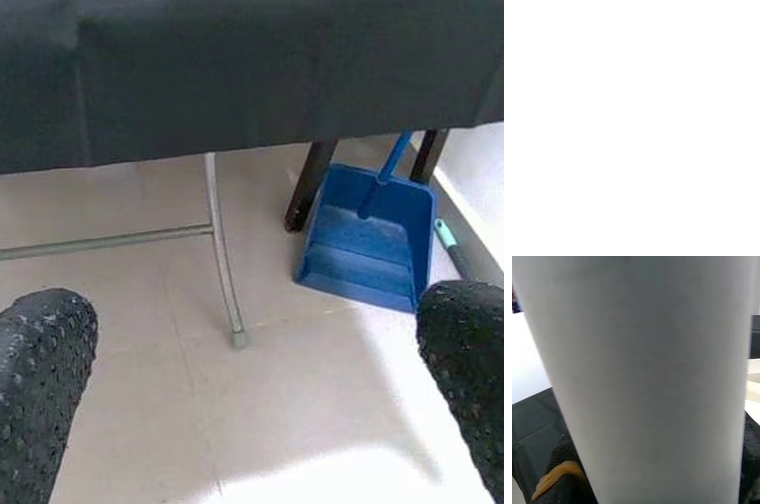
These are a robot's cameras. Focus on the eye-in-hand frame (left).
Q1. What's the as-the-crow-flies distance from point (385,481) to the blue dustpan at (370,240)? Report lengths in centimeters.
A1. Best guess: 41.6 cm.

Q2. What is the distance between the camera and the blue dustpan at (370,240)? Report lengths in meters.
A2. I'd estimate 1.019 m.

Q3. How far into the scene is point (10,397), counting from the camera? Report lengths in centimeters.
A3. Estimated at 6.5 cm.

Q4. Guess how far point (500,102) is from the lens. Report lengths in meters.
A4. Maybe 0.390 m.

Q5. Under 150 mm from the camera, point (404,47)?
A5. no

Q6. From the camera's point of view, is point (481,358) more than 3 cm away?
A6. yes

